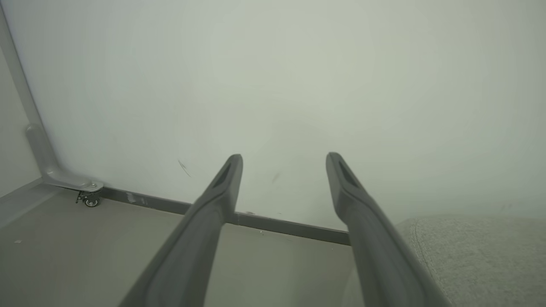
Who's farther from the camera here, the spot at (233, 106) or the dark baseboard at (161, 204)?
The dark baseboard at (161, 204)
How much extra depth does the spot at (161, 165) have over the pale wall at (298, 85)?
17.2 centimeters
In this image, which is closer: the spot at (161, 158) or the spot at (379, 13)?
The spot at (379, 13)
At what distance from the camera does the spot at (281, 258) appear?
56.6 centimeters
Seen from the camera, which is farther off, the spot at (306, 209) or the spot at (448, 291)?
The spot at (306, 209)
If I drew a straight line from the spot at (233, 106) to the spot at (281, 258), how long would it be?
40.3 centimeters
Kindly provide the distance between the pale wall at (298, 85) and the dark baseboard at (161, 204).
54.5 centimeters
